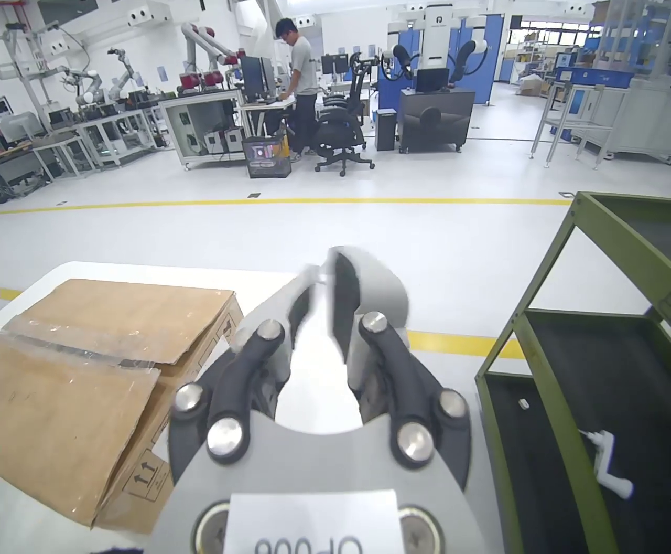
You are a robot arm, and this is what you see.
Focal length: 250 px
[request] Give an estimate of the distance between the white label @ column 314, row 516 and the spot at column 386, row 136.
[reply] I get 381.2 centimeters.
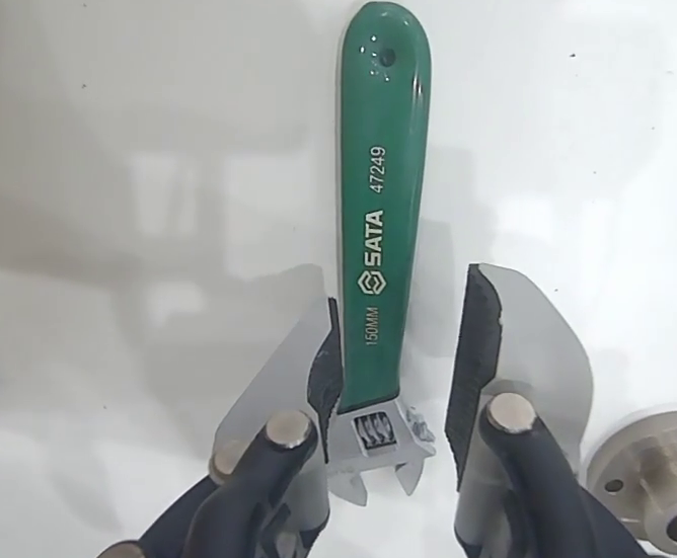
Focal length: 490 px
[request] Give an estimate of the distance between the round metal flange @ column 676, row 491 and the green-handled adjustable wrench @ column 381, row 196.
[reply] I get 13.0 centimeters.
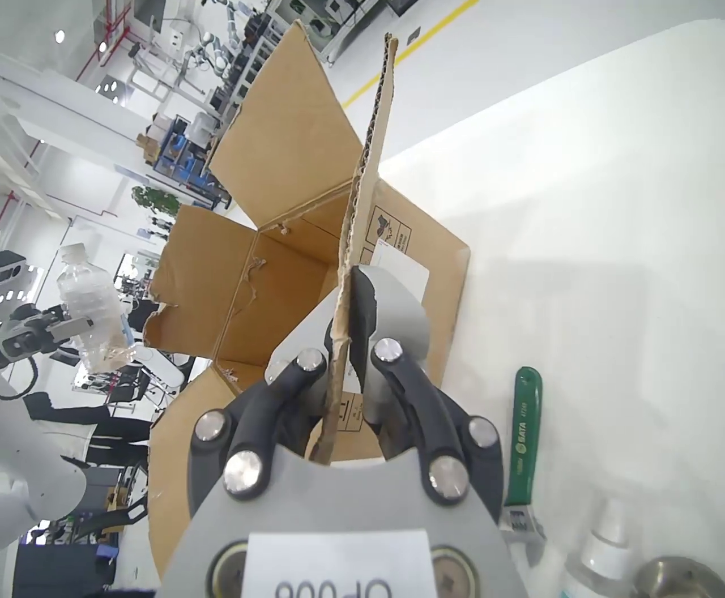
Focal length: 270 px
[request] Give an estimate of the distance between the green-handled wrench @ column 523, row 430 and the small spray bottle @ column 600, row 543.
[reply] I get 8.5 centimeters.
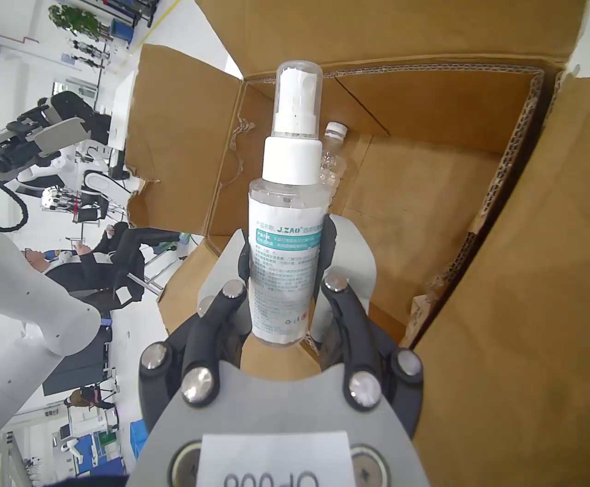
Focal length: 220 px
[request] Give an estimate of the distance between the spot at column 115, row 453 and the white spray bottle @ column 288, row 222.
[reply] I get 611.9 centimeters.
